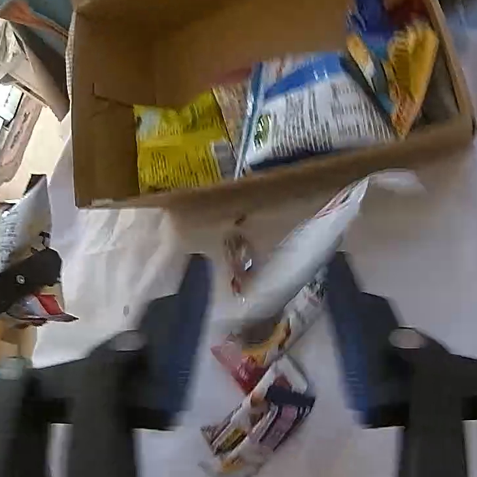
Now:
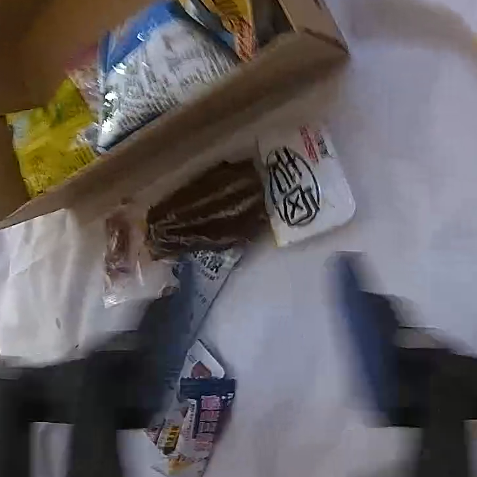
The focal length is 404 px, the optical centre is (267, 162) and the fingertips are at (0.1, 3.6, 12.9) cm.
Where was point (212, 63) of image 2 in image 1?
[370, 122]
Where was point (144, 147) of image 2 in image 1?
[289, 174]
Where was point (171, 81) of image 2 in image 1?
[331, 126]
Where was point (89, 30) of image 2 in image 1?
[240, 53]
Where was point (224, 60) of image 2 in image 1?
[380, 122]
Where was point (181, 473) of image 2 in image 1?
[229, 474]
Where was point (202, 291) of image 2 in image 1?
[303, 314]
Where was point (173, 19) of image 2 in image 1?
[342, 72]
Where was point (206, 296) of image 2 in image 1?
[306, 319]
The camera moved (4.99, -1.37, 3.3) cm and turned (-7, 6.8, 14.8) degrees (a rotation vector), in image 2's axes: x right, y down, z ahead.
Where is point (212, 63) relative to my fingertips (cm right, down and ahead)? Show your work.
Match in image 1: (370, 122)
Lens distortion: small
With the camera's turn undone = (370, 122) rotated by (7, -6.8, -14.8) degrees = (303, 54)
Disparity in x = 303 - 212 = 91 px
Pixels from centre = 303 - 267 = 36 px
Depth = (focal length · move right - pixels from centre · move ahead) / disparity = (404 · 4.99 - 36 · 3.3) / 91 = (2015.96 - 118.8) / 91 = 1897.16 / 91 = 20.8 cm
Right of the camera ≈ -2.9 cm
Down from the camera ≈ -5.3 cm
Offset = (right, down, depth) - fingertips = (-2.9, -5.3, 20.8) - (0.1, 3.6, 12.9) = (-3.0, -8.9, 7.9) cm
Between the fingers? no
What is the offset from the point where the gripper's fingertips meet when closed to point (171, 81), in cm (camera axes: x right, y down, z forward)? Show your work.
Match in image 1: (331, 126)
Lens distortion: small
With the camera's turn undone = (331, 126) rotated by (7, -6.8, -14.8) degrees = (266, 67)
Disparity in x = 266 - 171 = 95 px
Pixels from centre = 266 - 267 = -1 px
Depth = (focal length · move right - pixels from centre · move ahead) / disparity = (404 · 4.99 - (-1) · 3.3) / 95 = (2015.96 - (-3.3)) / 95 = 2019.26 / 95 = 21.3 cm
Right of the camera ≈ -5.2 cm
Down from the camera ≈ -4.4 cm
Offset = (right, down, depth) - fingertips = (-5.2, -4.4, 21.3) - (0.1, 3.6, 12.9) = (-5.3, -8.0, 8.4) cm
Between the fingers? no
